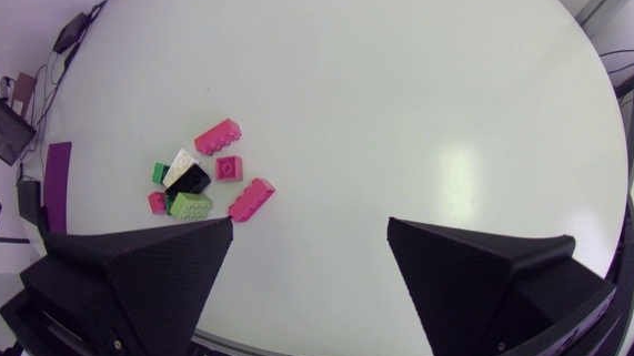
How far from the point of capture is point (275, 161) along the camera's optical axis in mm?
337

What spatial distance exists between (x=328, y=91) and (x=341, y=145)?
8.0cm

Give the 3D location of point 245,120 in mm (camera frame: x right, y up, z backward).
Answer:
(-103, 83, -351)

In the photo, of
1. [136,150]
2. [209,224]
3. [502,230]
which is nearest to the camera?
[209,224]

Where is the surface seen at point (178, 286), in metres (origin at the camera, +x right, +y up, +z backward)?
(-0.044, -0.036, -0.067)

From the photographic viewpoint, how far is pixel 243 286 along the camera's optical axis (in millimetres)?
328

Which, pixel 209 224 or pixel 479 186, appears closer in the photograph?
pixel 209 224

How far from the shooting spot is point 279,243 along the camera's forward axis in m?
0.326

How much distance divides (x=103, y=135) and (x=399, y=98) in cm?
60.2

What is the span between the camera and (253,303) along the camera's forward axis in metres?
0.323

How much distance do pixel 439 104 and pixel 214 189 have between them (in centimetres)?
34.0

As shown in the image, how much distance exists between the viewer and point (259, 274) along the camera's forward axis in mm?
326

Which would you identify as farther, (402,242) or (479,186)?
(479,186)

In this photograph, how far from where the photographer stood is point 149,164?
377 millimetres

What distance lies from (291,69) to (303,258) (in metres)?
0.268

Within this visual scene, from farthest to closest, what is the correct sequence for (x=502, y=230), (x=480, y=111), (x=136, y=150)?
1. (x=136, y=150)
2. (x=480, y=111)
3. (x=502, y=230)

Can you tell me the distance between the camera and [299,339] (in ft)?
1.008

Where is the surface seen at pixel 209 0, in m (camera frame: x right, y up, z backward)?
(-0.228, 0.370, -0.400)

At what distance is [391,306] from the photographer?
0.963 ft

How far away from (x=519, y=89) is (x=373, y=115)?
0.837 feet

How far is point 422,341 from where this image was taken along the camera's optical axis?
27.9 cm

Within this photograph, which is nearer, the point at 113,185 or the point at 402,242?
the point at 402,242

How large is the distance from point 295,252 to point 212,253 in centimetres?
23.8
